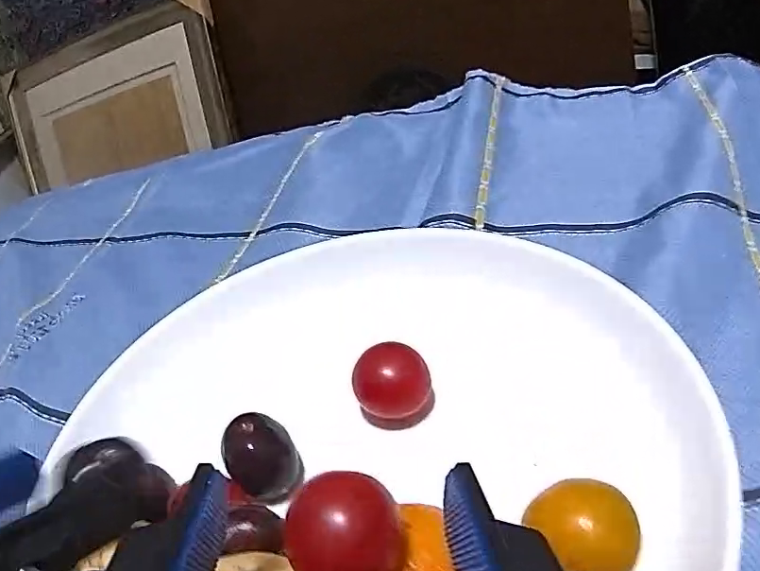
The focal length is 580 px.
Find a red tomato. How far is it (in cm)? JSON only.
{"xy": [346, 546], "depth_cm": 12.8}
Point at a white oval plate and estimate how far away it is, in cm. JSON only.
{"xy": [561, 375], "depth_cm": 21.3}
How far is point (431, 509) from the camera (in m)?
0.157
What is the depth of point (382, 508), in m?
0.132
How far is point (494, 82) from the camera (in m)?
0.401
